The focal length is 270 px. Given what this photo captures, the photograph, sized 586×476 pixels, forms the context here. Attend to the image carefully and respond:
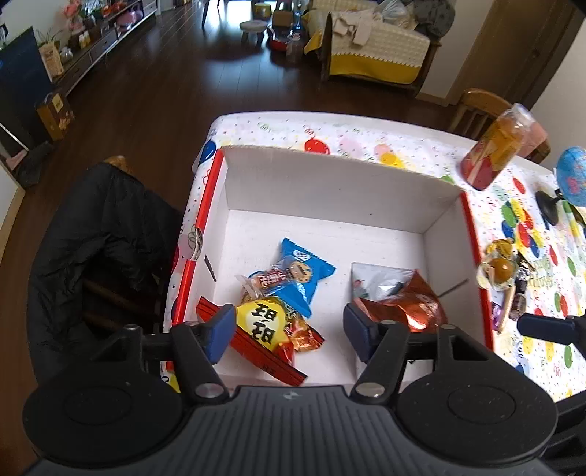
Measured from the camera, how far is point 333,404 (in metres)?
0.055

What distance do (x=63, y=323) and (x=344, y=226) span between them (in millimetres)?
395

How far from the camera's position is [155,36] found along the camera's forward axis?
2.154m

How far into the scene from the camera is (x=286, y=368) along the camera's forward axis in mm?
198

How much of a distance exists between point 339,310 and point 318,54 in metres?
2.023

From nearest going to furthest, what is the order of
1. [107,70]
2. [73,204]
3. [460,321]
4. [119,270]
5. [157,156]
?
[460,321] < [73,204] < [119,270] < [157,156] < [107,70]

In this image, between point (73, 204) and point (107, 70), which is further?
point (107, 70)

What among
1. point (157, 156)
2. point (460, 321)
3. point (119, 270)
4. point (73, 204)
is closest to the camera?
point (460, 321)

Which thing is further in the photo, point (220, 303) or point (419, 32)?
point (419, 32)

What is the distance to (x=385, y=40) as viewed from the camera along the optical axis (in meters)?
1.364

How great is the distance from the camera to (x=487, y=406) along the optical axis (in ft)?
0.142

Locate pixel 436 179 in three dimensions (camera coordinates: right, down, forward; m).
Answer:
(0.163, -0.071, 0.268)

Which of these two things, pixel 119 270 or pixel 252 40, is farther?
pixel 252 40

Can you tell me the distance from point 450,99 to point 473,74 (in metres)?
0.341

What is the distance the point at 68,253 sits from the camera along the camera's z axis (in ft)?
0.920

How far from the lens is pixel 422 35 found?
4.362ft

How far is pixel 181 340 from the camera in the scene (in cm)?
8.4

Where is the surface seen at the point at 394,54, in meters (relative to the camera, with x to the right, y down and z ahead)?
(0.718, -1.304, 1.454)

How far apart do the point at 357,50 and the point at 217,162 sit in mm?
1789

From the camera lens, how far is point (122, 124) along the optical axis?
1419 mm

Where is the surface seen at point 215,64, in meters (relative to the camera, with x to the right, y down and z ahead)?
(-0.605, -1.458, 1.827)

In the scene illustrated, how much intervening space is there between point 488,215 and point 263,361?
0.459 meters

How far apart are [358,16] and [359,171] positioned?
1.792 metres
